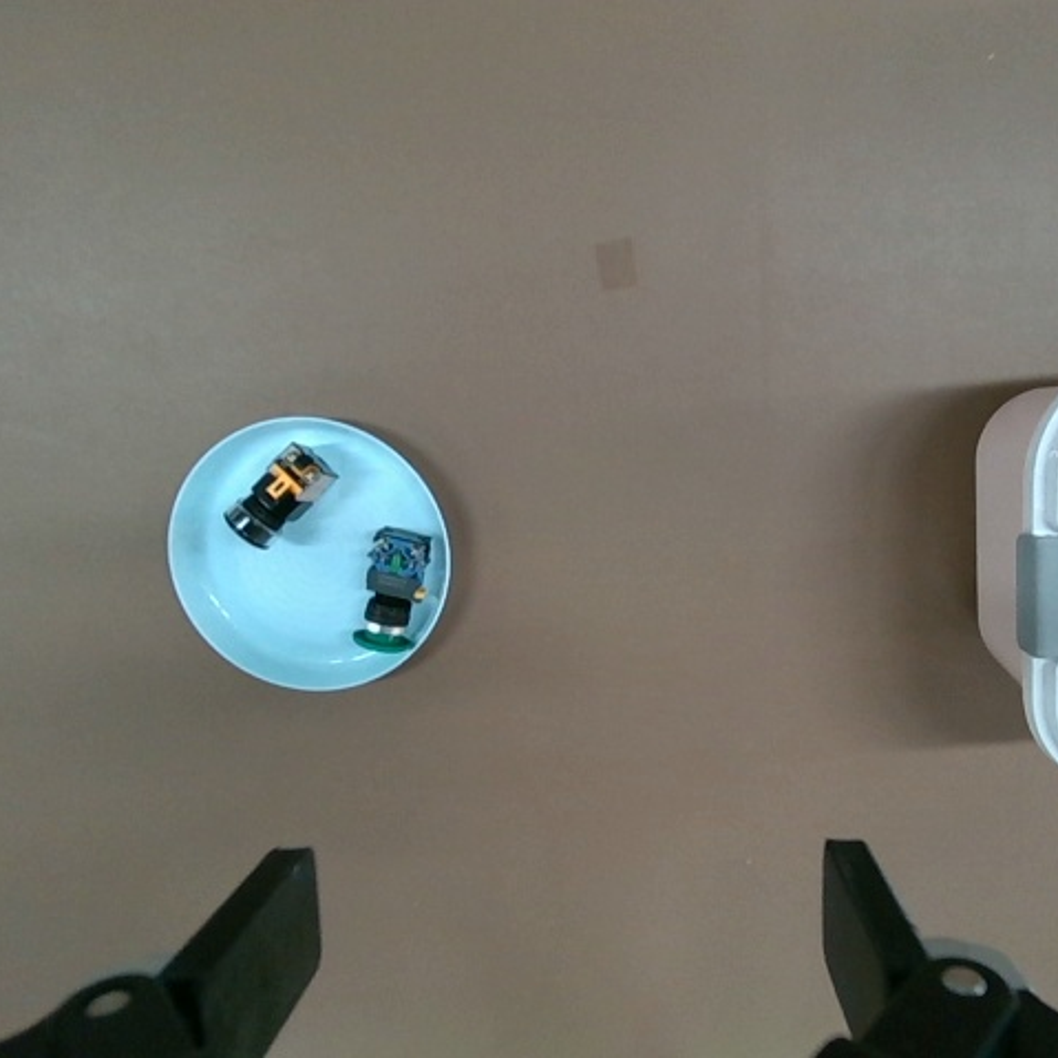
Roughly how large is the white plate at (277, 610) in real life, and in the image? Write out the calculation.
Actual span ≈ 18.5 cm
Opposite edges: (168, 554), (449, 554)
Span in the image = 449 - 168 = 281 px
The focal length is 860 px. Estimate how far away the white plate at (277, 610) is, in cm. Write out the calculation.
Distance from the camera = focal length * actual span / span in the image = 860 * 18.5 / 281 = 56.6 cm
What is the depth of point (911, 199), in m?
0.542
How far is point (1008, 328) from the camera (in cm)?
55.8
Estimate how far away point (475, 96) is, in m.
0.526
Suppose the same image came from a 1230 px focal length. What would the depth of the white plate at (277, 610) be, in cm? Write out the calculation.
Distance from the camera = focal length * actual span / span in the image = 1230 * 18.5 / 281 = 81.0 cm
